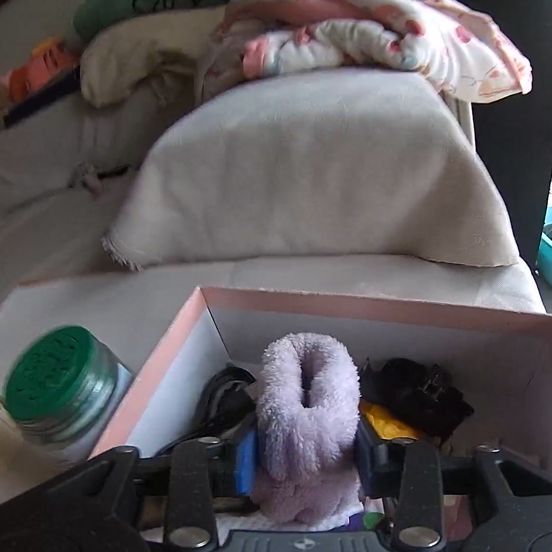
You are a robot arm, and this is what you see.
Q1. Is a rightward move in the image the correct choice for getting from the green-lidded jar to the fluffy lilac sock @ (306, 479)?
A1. yes

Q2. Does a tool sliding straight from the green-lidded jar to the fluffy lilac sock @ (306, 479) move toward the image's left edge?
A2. no

